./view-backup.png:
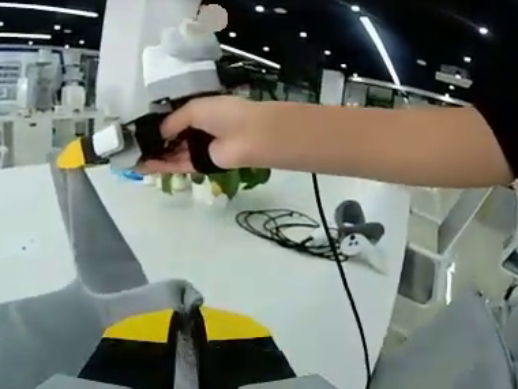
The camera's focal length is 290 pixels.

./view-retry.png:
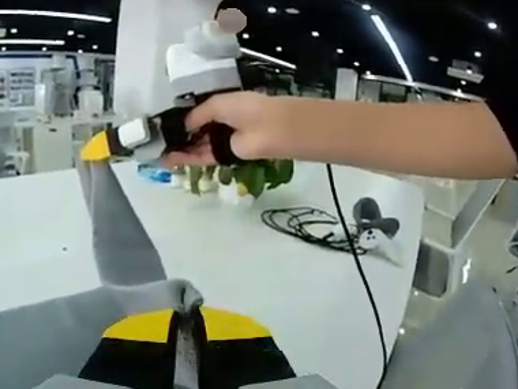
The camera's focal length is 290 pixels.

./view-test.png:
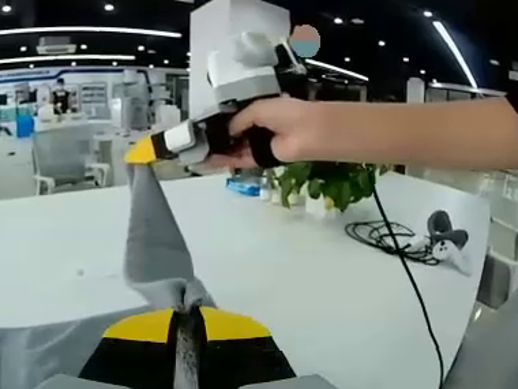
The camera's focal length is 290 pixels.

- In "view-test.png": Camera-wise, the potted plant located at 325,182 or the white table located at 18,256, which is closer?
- The white table
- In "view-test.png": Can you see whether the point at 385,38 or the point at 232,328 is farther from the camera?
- The point at 385,38
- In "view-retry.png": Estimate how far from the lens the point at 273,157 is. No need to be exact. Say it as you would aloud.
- Twenty-five centimetres
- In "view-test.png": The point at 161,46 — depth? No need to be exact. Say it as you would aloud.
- Five hundred sixteen centimetres
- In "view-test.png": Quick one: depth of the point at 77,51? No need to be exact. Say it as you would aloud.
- Four hundred forty-seven centimetres
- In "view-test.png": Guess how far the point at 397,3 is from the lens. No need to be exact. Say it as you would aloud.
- Three hundred twenty-one centimetres
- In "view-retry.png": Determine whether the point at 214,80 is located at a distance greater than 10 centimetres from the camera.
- Yep
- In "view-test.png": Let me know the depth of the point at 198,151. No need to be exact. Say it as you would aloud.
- Twenty-nine centimetres
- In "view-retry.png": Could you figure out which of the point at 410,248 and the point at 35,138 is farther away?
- The point at 35,138
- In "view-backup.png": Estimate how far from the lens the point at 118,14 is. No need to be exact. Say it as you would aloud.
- Two hundred ninety-four centimetres
